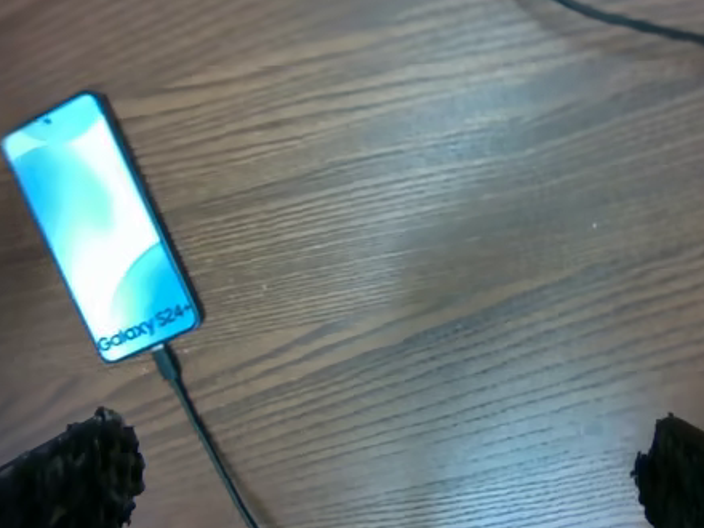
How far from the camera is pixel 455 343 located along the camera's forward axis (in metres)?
0.310

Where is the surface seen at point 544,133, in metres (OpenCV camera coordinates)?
(0.111, -0.075, 0.286)

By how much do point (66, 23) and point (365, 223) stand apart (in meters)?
0.224

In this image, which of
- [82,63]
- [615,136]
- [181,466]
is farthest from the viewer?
[181,466]

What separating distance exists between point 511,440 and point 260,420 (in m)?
0.159

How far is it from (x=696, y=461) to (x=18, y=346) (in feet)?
1.326

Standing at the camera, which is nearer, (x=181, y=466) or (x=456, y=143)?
(x=456, y=143)

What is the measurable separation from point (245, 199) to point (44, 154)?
0.134m

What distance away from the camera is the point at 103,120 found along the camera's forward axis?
1.093ft

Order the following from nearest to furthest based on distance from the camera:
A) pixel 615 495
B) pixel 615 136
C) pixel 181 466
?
1. pixel 615 136
2. pixel 615 495
3. pixel 181 466

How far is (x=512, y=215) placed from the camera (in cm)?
29.5

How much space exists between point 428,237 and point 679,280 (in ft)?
0.481

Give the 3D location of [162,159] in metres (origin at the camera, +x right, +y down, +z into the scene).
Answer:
(-0.117, -0.065, 0.332)

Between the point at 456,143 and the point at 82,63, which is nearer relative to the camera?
the point at 456,143

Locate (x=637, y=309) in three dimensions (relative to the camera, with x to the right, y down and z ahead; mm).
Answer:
(166, 27, 287)

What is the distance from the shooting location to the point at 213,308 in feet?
1.109

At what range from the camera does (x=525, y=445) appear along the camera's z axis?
0.309 metres

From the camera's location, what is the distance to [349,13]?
299mm

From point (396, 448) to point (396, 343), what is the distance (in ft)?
0.222

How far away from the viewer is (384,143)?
0.305 meters

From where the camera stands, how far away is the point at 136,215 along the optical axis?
339mm

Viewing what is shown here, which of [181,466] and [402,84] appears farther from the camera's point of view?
[181,466]

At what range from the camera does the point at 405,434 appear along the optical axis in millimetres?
323
